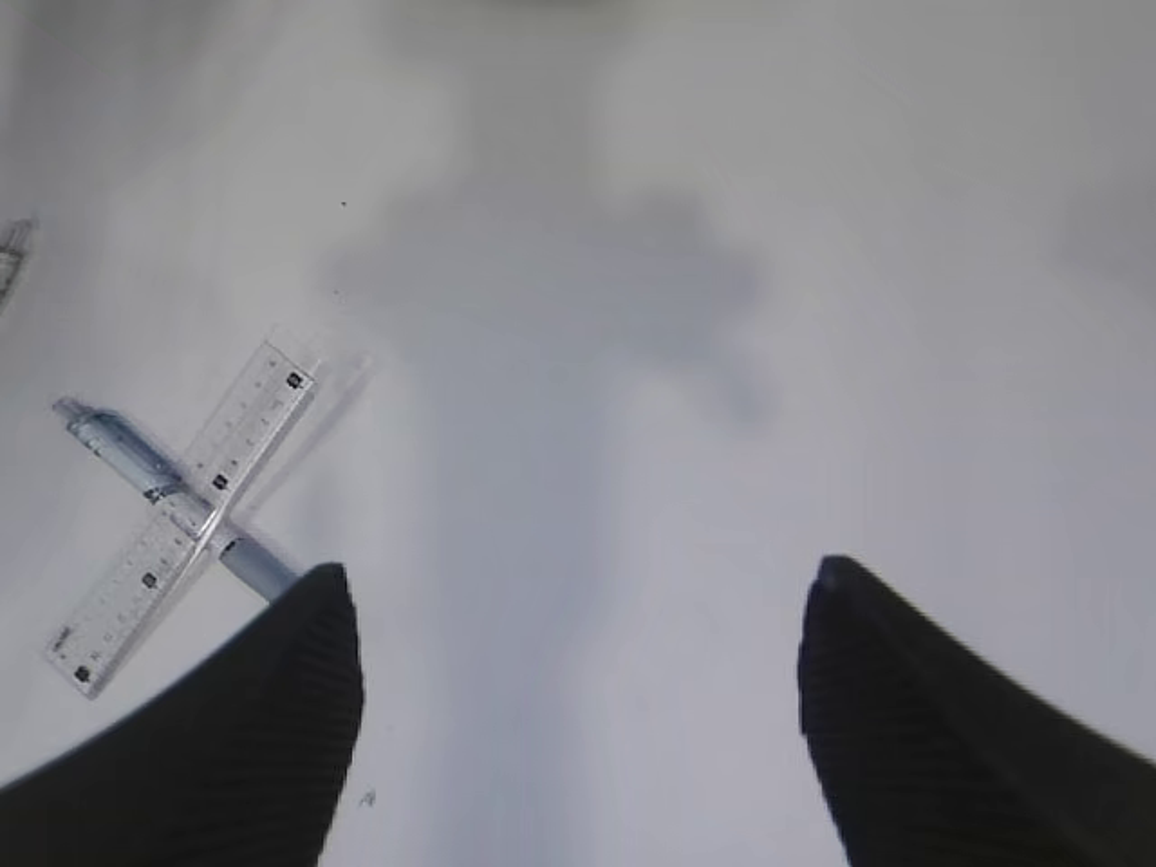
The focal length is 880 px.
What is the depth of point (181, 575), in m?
0.350
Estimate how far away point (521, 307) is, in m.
0.347
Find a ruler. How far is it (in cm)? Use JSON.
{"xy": [91, 645], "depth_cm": 35.5}
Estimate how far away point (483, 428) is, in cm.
34.5
